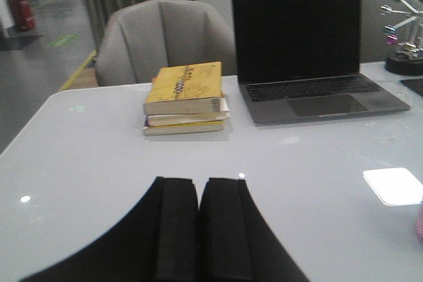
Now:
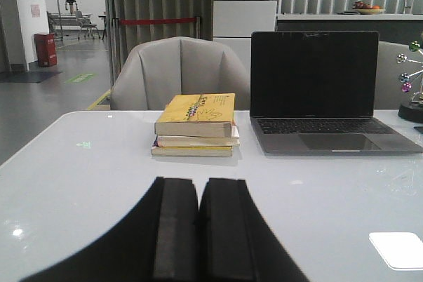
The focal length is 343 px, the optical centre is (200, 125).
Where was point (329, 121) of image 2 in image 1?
[316, 81]
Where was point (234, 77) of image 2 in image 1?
[219, 37]
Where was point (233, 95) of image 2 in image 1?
[218, 63]
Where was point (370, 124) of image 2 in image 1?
[356, 82]
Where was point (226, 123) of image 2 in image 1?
[214, 98]
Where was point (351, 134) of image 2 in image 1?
[338, 94]
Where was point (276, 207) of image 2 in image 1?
[267, 182]
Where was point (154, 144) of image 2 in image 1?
[145, 124]
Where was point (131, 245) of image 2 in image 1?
on the gripper
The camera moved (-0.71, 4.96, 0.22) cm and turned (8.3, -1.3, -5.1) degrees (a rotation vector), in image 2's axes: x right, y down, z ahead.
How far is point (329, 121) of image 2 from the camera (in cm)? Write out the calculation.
In image 1: (316, 81)
Lens distortion: small
With the camera's turn undone = (316, 81) rotated by (-8.3, 1.3, 5.1) degrees = (325, 142)
Parallax in y = 142 - 121 = 21 px
Pixels from centre = 142 - 125 = 17 px
Depth = (focal length * move down - pixels from centre * move ahead) / parallax = (343 * 4.96 - 17 * 0.22) / 21 = (1701.28 - 3.74) / 21 = 1697.54 / 21 = 80.8 cm
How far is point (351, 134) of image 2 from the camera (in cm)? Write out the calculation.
In image 1: (338, 94)
Lens distortion: small
With the camera's turn undone = (338, 94) rotated by (-8.3, 1.3, 5.1) degrees = (347, 157)
Parallax in y = 157 - 134 = 23 px
Pixels from centre = 157 - 125 = 32 px
Depth = (focal length * move down - pixels from centre * move ahead) / parallax = (343 * 4.96 - 32 * 0.22) / 23 = (1701.28 - 7.04) / 23 = 1694.24 / 23 = 73.7 cm
